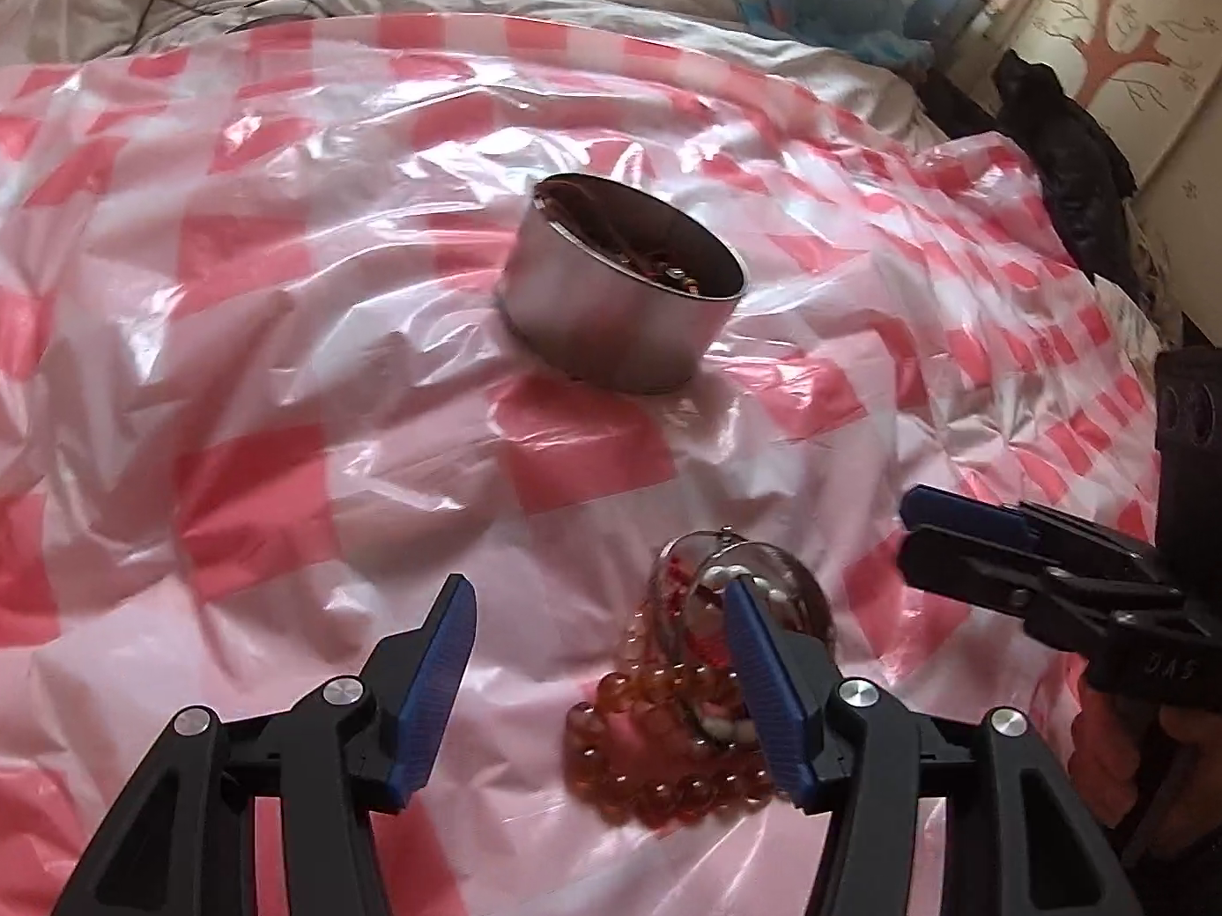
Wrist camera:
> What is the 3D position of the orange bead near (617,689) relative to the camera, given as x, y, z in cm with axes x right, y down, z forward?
[0.6, 7.0, 14.9]
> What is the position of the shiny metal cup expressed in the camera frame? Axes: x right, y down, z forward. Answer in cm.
[-0.3, -4.9, 19.2]
